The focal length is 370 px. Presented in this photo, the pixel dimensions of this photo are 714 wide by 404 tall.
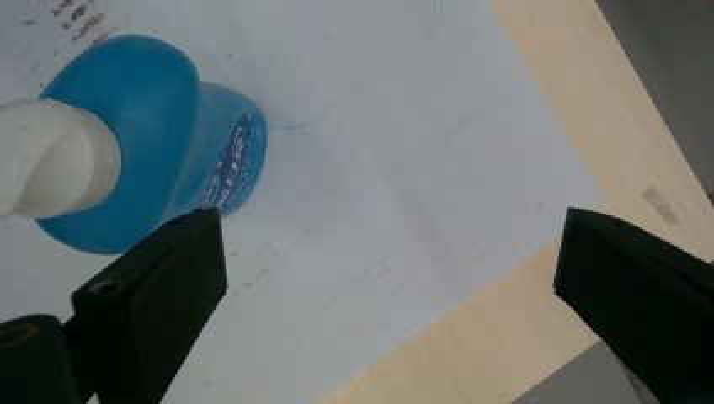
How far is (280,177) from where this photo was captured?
29.0 centimetres

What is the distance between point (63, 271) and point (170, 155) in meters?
0.239

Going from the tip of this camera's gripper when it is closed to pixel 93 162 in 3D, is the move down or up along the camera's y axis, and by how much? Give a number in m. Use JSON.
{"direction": "up", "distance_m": 0.020}

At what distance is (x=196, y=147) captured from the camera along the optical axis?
149 mm

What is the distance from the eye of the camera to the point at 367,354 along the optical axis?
12.11 inches

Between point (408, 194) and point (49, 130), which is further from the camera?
point (408, 194)

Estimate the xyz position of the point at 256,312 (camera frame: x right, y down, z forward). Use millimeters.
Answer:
(-81, 90, 299)

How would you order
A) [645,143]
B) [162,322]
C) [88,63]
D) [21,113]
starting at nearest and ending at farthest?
[162,322] → [21,113] → [88,63] → [645,143]

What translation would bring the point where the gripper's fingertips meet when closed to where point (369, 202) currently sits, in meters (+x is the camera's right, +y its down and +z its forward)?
(0.002, -0.008, 0.184)

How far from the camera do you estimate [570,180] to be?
305mm

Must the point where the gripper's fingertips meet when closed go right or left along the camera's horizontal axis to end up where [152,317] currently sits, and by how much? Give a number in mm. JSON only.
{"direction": "left", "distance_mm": 45}

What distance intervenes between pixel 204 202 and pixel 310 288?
140 millimetres

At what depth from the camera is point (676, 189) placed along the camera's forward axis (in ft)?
1.068

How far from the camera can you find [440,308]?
30.7cm

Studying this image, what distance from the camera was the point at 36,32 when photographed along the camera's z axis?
269 millimetres

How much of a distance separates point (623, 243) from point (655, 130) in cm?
33.3

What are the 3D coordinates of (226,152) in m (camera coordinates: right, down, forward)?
(-0.067, -0.026, 0.191)

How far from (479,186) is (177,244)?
0.872ft

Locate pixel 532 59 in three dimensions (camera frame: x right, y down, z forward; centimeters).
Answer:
(15.0, -12.1, 30.7)

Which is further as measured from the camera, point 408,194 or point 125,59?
point 408,194

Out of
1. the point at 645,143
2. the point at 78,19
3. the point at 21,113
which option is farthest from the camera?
the point at 645,143

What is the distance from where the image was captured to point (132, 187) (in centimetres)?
12.3

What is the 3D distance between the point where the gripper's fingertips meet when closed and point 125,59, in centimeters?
10.5

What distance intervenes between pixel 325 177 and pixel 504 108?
0.509 ft

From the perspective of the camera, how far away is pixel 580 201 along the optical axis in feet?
1.007

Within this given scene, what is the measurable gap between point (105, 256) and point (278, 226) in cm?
13.8

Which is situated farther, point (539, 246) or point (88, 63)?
point (539, 246)
